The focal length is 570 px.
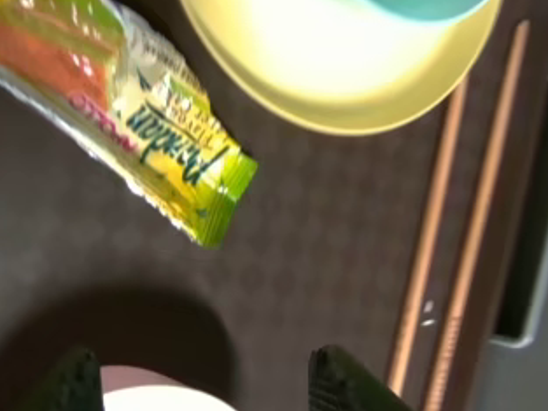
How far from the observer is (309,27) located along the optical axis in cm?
25.6

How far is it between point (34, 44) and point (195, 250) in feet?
0.351

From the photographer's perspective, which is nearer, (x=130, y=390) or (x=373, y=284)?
(x=130, y=390)

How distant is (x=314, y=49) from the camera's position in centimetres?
25.9

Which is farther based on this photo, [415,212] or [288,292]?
[415,212]

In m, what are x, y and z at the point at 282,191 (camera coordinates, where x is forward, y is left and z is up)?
(0.264, -0.003, 0.007)

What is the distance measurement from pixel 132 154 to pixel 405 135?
146 mm

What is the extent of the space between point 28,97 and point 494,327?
27.3cm

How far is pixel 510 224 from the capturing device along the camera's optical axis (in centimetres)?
33.4

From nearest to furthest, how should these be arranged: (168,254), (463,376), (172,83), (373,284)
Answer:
(172,83) → (168,254) → (373,284) → (463,376)

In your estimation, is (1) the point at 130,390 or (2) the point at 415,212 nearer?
(1) the point at 130,390

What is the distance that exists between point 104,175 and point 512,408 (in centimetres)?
24.7

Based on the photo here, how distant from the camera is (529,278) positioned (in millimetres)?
324

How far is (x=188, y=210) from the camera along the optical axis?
8.89 inches

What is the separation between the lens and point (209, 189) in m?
0.239

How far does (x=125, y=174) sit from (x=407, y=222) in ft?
0.522

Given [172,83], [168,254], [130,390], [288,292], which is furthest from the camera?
[288,292]

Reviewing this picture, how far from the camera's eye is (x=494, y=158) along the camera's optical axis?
0.329 meters

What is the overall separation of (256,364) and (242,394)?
0.015 metres

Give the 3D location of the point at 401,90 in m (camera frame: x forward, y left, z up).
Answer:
(0.279, -0.060, 0.056)

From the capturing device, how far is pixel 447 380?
0.334m

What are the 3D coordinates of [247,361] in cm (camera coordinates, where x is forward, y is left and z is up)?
(26.7, 1.3, -7.2)

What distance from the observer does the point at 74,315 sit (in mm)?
220
